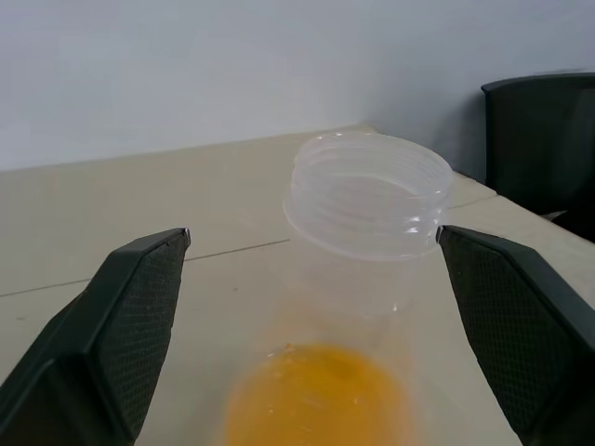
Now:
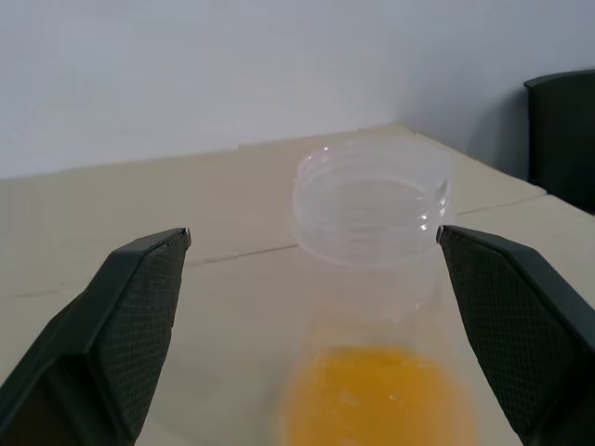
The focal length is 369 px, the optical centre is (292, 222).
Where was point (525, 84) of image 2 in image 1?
[483, 88]
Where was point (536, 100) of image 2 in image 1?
[493, 104]
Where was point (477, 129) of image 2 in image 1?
[438, 132]
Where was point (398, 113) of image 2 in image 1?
[361, 115]
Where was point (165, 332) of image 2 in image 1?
on the gripper
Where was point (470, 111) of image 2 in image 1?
[432, 113]
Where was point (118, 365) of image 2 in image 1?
on the gripper
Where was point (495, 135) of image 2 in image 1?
[456, 137]
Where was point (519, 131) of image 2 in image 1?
[478, 134]
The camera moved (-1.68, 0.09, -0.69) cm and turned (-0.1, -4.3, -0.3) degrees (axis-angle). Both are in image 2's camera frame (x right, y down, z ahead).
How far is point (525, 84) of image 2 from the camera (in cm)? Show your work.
Match in image 1: (483, 88)
Lens distortion: small
Corrected for the turn = (483, 88) rotated by (0.1, 4.3, 0.3) degrees = (520, 83)
Disparity in x = 520 − 525 = -5 px, too small to triangulate
Depth ≈ 79.5 cm
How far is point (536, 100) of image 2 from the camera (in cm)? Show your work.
Match in image 1: (493, 104)
Lens distortion: small
Corrected for the turn = (493, 104) rotated by (0.1, 4.3, 0.3) degrees = (531, 99)
Disparity in x = 531 − 536 = -5 px, too small to triangulate
Depth ≈ 78.0 cm
